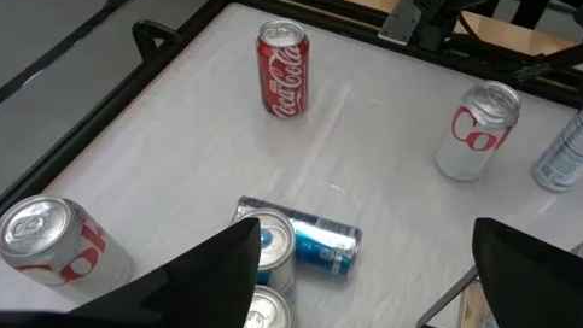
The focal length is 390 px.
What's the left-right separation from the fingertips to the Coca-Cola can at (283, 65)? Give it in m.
0.065 m left
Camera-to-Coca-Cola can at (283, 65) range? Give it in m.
0.464 m
